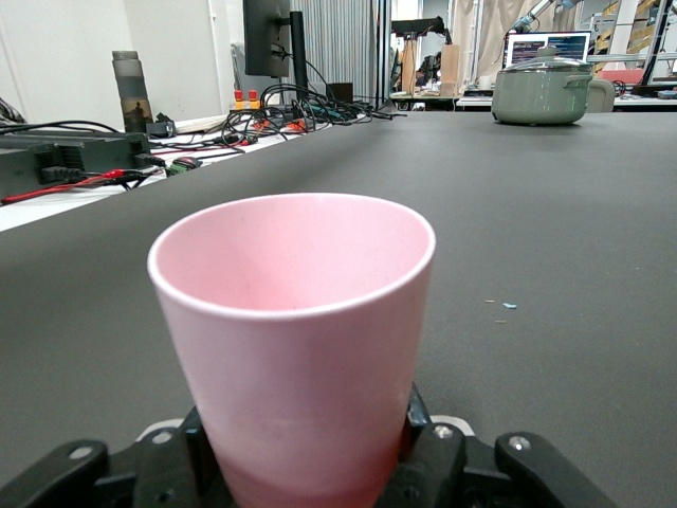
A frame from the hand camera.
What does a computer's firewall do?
It monitors network traffic and blocks connections that its rules don't allow.
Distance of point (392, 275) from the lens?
12.5 centimetres
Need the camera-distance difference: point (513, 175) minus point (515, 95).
-54.7 centimetres
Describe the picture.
A gripper holds a pink cup over a dark gray table, with a lidded pot, a monitor and tangled cables in the workspace behind it.
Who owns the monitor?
Can't tell from the photo.
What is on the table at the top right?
It is a green pot with a lid.
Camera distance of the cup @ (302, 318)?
7.9 centimetres
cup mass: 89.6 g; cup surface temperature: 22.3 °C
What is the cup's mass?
The cup's mass is 89.6 g.
